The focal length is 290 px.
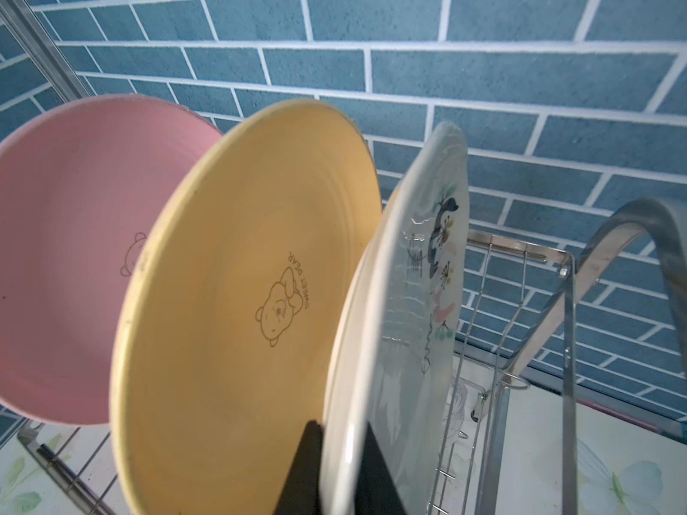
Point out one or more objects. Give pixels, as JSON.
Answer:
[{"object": "yellow plate", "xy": [253, 289]}]

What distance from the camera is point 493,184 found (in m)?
0.31

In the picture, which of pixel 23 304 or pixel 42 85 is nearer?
pixel 23 304

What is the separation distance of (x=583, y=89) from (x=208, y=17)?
361 millimetres

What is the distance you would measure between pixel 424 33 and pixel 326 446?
0.29 meters

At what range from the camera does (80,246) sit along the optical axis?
16.0 cm

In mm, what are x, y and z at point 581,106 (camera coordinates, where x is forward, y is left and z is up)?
(235, -183, 109)

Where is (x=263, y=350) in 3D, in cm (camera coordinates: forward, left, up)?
(13.6, 3.8, -4.2)

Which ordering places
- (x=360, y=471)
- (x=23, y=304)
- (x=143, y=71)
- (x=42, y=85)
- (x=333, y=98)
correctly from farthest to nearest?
(x=42, y=85)
(x=143, y=71)
(x=333, y=98)
(x=23, y=304)
(x=360, y=471)

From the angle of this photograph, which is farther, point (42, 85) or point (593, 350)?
point (42, 85)

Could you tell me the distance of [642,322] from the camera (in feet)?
1.13

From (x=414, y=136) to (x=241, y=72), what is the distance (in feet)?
0.72

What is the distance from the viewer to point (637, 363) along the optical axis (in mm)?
389

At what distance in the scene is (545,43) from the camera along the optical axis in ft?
0.72

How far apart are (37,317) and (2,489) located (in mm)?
595

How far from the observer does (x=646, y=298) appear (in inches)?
12.63

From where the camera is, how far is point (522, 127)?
263mm

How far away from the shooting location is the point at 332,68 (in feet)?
0.98
